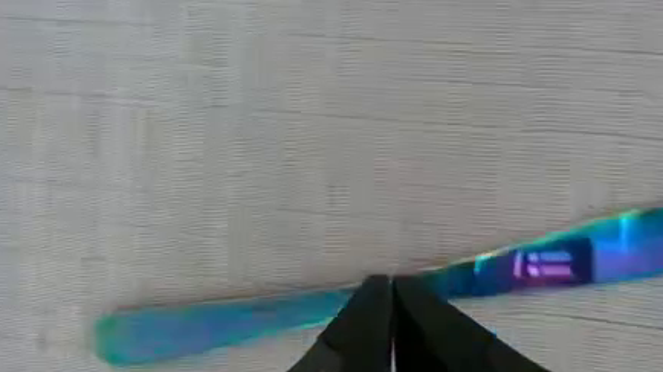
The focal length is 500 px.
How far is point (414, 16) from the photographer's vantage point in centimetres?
15.4

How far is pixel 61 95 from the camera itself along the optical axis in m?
0.17

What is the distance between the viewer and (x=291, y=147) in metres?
0.16

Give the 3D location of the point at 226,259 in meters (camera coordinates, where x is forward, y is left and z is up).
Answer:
(0.163, 0.034, -0.024)

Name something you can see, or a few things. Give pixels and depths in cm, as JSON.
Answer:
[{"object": "knife", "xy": [625, 244], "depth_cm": 14.3}]

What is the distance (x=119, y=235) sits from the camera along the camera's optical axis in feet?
0.55

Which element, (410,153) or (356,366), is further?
(410,153)

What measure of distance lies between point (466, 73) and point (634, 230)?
0.224 feet

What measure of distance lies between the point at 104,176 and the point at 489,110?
127 mm

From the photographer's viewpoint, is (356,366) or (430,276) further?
(430,276)

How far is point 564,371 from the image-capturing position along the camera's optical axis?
145 millimetres

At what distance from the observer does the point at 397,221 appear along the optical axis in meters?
0.15

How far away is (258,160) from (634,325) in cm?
12.6

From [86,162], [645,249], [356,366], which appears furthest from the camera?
[86,162]

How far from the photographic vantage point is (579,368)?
0.14 m

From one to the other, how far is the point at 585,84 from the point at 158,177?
0.14 m

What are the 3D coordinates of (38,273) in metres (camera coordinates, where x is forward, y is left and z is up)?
(0.173, 0.102, -0.031)

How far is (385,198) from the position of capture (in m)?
0.15
